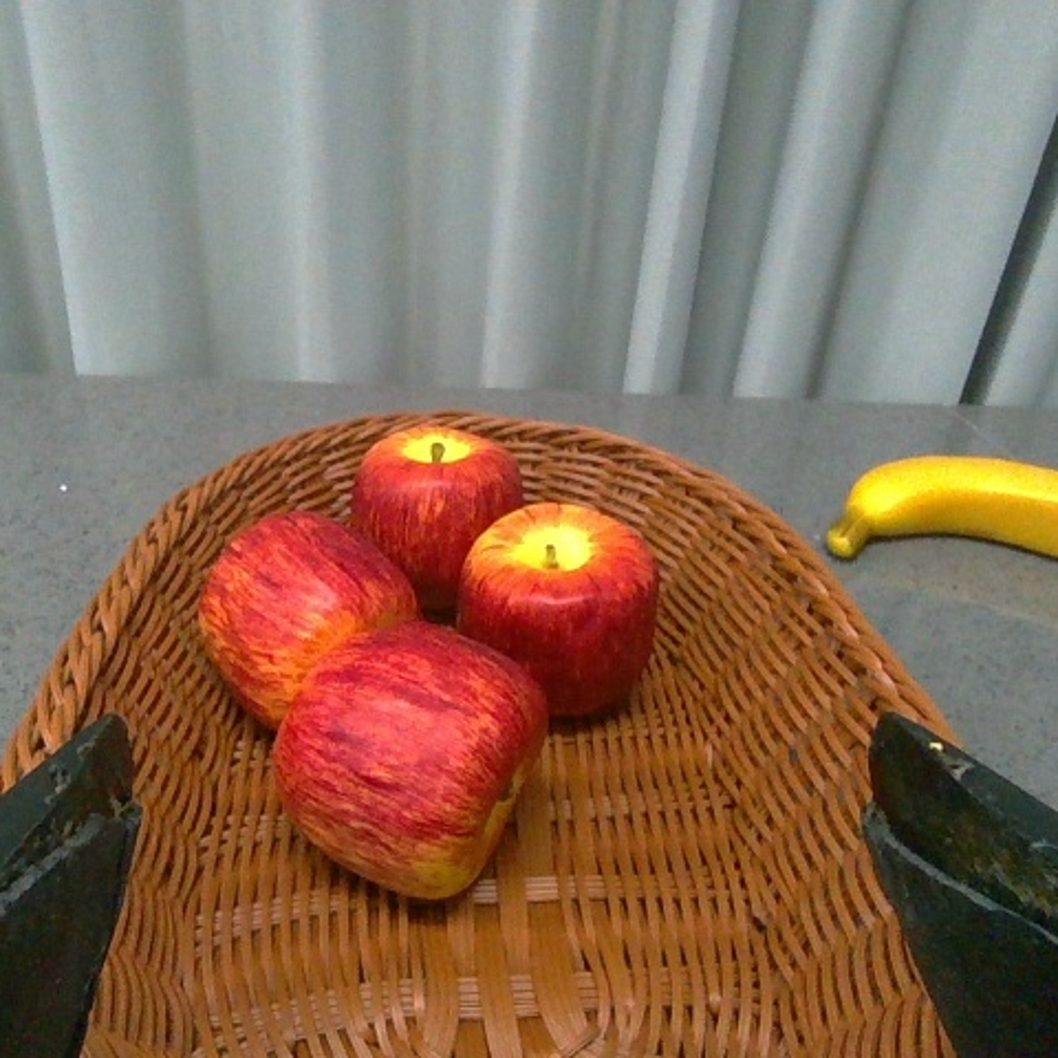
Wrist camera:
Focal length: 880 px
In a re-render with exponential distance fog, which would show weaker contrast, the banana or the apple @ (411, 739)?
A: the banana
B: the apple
A
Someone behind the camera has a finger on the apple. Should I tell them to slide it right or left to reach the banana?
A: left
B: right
B
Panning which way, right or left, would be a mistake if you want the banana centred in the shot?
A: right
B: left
B
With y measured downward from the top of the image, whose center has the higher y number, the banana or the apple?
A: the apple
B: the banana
A
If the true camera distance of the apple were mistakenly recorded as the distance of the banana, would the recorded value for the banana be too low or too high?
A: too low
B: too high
A
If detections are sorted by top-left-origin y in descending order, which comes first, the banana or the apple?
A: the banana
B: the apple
B
